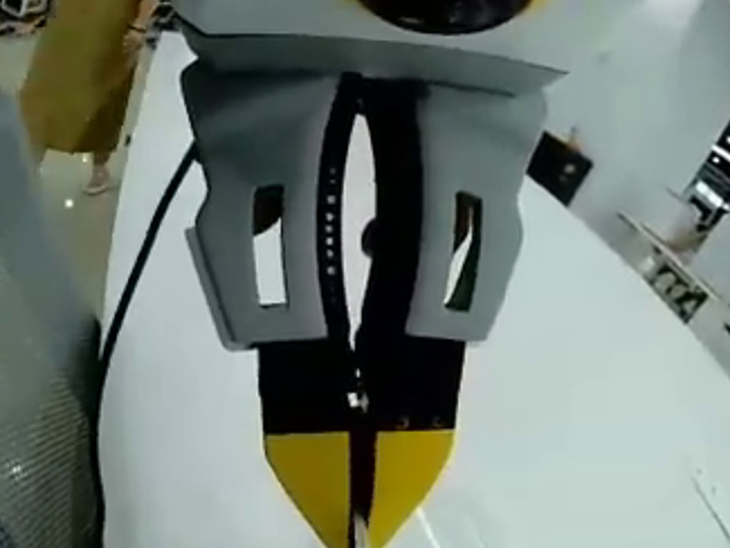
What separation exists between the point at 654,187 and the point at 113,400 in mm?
2938

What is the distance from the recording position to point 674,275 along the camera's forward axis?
2.17 meters

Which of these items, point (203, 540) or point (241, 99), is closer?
point (241, 99)

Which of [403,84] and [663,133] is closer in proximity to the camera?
[403,84]

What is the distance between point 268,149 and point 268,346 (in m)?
0.05

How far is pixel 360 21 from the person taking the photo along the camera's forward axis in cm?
7.7

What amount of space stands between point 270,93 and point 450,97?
42 mm

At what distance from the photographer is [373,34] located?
0.270ft

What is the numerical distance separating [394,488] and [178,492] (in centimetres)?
14.0

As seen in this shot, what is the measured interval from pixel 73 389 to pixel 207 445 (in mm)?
88

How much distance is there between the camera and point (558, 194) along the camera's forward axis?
8.073 feet

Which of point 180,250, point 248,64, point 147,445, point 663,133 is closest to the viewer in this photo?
point 248,64

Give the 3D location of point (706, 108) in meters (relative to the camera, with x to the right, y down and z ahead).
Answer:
(2.103, -1.113, 2.280)

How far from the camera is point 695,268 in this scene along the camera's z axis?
6.535 feet

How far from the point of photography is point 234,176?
10.9 cm

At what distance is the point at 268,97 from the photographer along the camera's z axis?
0.340 feet

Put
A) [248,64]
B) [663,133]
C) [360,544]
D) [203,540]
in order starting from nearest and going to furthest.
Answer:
[248,64] < [360,544] < [203,540] < [663,133]

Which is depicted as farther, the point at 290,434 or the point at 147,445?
the point at 147,445

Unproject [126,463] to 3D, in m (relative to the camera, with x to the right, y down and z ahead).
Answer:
(-0.122, 0.093, 0.205)

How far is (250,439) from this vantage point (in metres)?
0.25

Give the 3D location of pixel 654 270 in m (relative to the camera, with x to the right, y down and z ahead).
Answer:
(1.579, -0.065, 2.259)

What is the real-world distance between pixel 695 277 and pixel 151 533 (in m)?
2.52

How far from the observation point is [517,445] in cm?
35.2
